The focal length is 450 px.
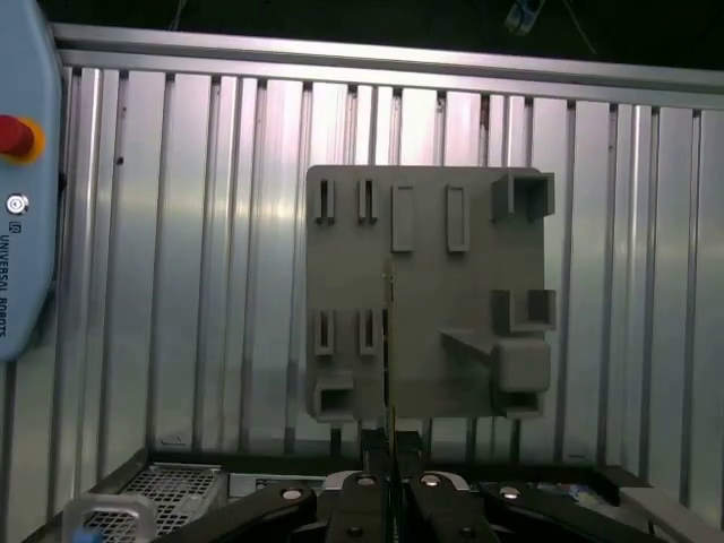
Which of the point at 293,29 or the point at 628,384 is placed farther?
the point at 293,29

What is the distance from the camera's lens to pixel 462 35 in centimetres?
119.5

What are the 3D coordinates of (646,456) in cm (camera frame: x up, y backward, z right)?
(-16.0, -39.8, 25.7)

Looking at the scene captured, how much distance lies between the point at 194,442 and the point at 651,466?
405 mm

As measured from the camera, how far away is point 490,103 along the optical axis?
399 millimetres

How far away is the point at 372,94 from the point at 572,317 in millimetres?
266

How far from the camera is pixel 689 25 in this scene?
1245 mm

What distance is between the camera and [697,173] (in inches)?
16.04

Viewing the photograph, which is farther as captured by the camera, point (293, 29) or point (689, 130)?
point (293, 29)

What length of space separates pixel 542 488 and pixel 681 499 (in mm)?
147

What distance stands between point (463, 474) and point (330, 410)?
12.7 centimetres

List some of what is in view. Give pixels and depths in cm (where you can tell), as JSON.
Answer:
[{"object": "ram", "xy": [389, 338]}, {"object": "tray", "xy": [453, 372], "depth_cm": 38.4}]

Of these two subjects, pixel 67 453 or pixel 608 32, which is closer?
pixel 67 453

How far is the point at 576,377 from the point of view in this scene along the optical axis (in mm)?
397

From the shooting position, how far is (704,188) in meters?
0.406

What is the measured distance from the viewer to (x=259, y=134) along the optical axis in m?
0.393

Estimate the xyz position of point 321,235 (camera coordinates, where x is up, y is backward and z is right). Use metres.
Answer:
(0.036, -0.381, -0.032)

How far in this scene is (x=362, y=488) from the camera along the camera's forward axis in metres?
0.112
